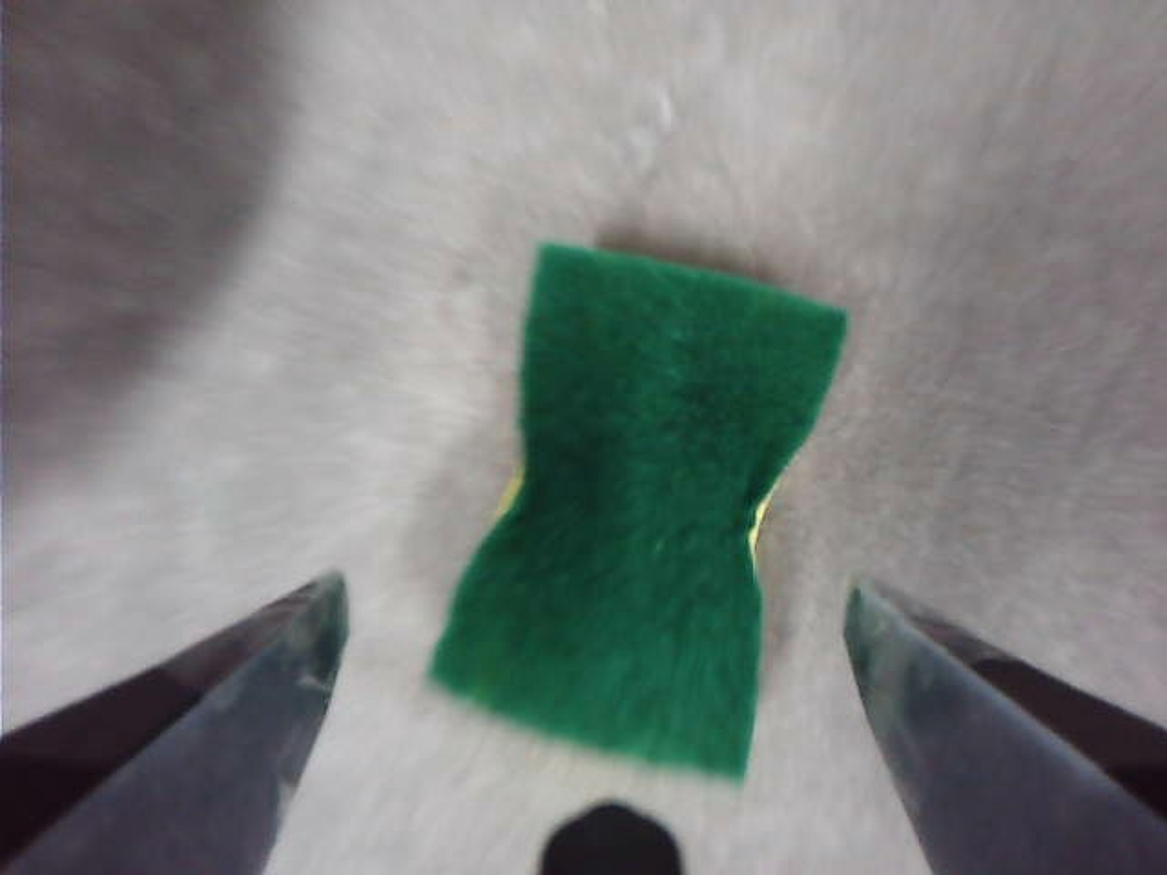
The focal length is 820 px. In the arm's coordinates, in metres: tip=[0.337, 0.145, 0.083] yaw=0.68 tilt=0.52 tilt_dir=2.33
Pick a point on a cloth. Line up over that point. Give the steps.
Cloth: pixel (650, 504)
Where the gripper would land: (601, 586)
Gap right in the image ≈ 0.009 m
Gap up in the image ≈ 0.017 m
Image right, in the arm's axes = (cos(yaw), sin(yaw)) = (cos(0.68), sin(0.68)) = (0.778, 0.629)
Image up, in the arm's axes = (-sin(yaw), cos(yaw)) = (-0.629, 0.778)
Move = gap right · image right + gap up · image up = 0.009 · (0.778, 0.629) + 0.017 · (-0.629, 0.778) = (-0.004, 0.019) m
Goal = tip + move = (0.337, 0.145) + (-0.004, 0.019) = (0.333, 0.164) m
Distance to move = √((-0.004)² + 0.019²) = 0.019 m
Lined up before moving (within 0.02 m)? 0.019 < 0.02, so yes
